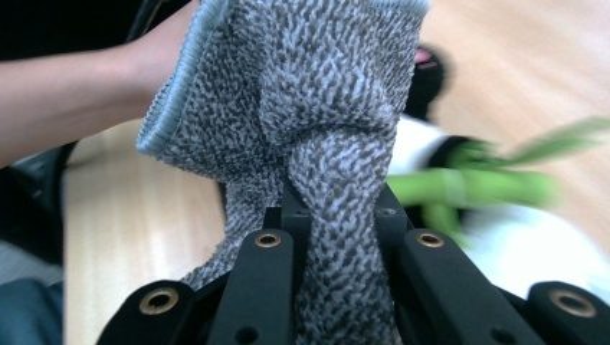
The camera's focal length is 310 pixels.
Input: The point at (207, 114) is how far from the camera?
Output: about 3.7 in
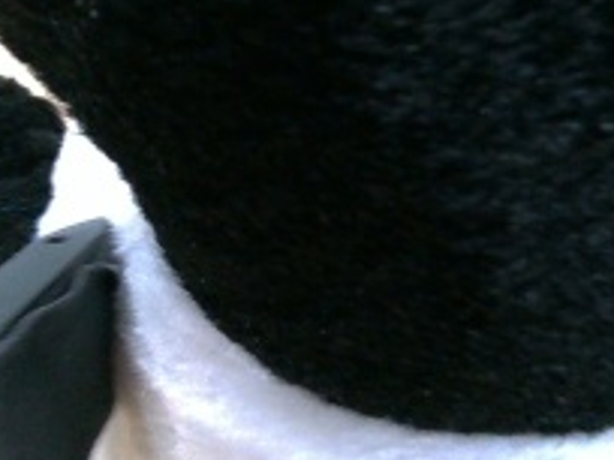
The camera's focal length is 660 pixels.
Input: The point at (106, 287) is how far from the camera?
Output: about 3.2 in
